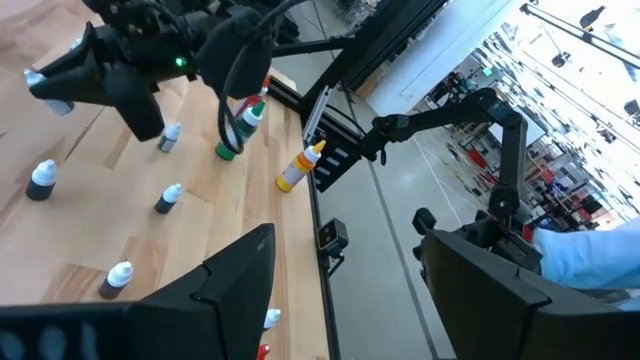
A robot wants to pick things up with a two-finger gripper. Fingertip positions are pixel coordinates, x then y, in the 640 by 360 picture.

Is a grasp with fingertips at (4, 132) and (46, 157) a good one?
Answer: No

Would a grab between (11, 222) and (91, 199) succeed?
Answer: No

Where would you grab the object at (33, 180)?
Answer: [[12, 182], [66, 189]]

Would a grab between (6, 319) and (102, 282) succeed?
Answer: No

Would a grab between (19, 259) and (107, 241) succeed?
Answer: No

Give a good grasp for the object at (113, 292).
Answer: [[92, 276], [135, 292]]

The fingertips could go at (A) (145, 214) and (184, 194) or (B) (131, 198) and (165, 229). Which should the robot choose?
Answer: A

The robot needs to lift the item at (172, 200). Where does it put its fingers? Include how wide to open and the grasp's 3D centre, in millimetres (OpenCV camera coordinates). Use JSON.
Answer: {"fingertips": [[150, 196], [181, 211]], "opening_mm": 38, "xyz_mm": [-183, 24, 377]}

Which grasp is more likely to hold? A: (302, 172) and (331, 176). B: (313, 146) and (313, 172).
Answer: B

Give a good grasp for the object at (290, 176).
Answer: [[294, 145], [322, 170]]

